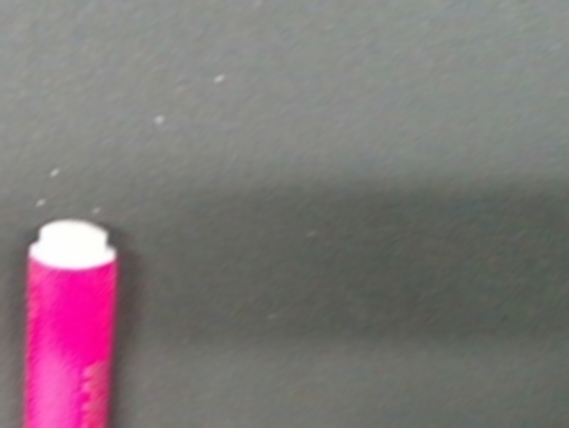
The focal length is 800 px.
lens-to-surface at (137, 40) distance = 14.4 centimetres.
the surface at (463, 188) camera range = 16.0 centimetres.
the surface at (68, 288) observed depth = 13.7 centimetres.
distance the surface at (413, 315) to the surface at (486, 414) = 2.8 centimetres.
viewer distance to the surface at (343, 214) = 15.7 centimetres.
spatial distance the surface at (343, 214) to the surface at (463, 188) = 2.3 centimetres.
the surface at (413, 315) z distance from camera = 16.4 centimetres.
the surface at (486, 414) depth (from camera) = 17.1 centimetres.
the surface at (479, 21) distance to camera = 15.5 centimetres.
